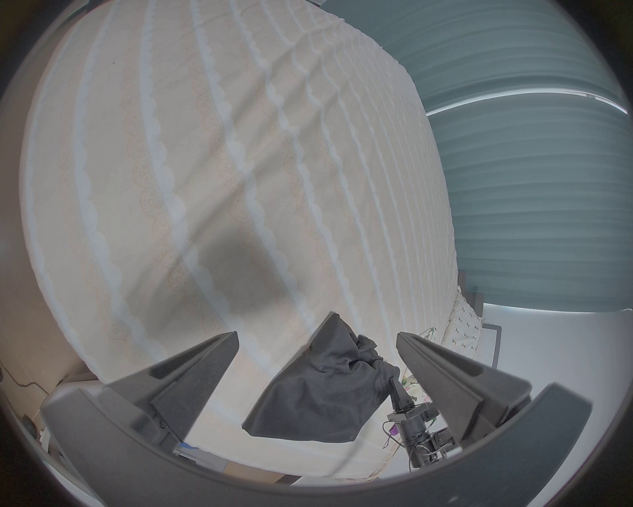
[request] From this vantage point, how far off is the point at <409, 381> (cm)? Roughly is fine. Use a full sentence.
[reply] The estimated depth of the point at <409, 381> from the camera is 46 centimeters.
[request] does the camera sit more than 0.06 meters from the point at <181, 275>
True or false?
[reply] true
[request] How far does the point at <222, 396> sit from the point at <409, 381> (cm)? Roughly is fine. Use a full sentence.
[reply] The distance of the point at <409, 381> from the point at <222, 396> is about 60 centimeters.
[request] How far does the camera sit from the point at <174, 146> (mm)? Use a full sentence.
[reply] The camera is separated from the point at <174, 146> by 115 millimeters.
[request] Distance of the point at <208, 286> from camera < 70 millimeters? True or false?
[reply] false
